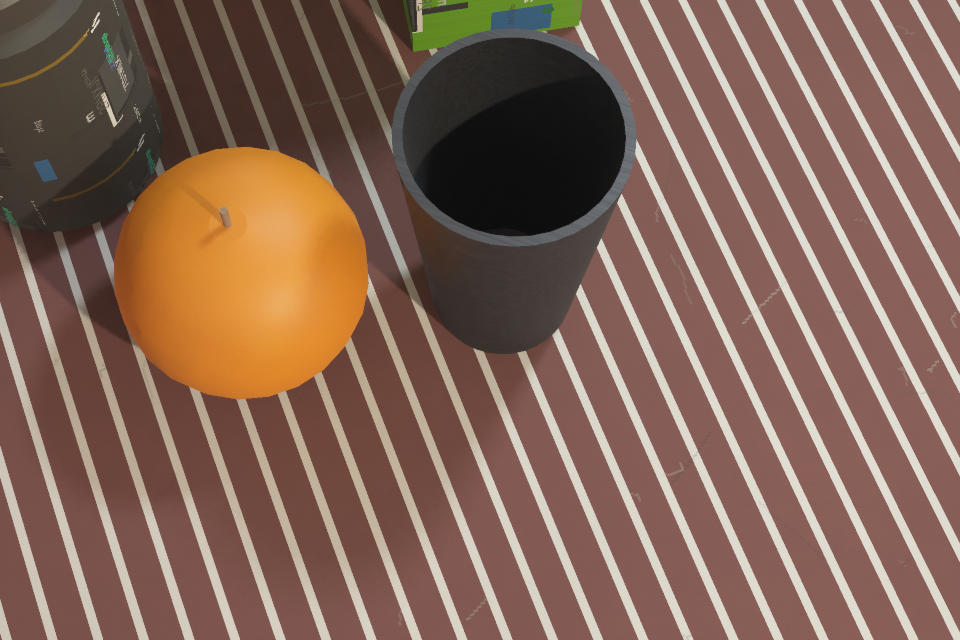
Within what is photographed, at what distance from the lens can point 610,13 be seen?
0.608 m

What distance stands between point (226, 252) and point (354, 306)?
0.047m

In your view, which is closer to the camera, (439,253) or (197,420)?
(439,253)

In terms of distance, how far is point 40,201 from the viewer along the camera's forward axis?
54.3 centimetres

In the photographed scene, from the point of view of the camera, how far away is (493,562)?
0.532 meters

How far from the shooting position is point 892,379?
557mm

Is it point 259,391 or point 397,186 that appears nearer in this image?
point 259,391

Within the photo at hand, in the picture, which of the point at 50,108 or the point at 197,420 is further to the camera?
the point at 197,420

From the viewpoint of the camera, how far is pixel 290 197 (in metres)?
0.501

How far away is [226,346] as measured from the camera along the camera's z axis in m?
0.494

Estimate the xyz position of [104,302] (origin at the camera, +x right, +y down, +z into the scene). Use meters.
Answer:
(-0.129, -0.006, 0.562)

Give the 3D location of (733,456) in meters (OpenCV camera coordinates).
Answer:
(0.085, 0.046, 0.546)

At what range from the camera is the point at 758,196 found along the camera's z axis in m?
0.582

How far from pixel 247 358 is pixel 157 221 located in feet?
0.164

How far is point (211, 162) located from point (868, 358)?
0.232 meters

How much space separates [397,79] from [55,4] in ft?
0.529

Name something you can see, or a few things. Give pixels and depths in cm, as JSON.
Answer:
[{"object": "cup", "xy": [511, 173], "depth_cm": 53.8}]

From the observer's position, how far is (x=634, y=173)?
1.916ft
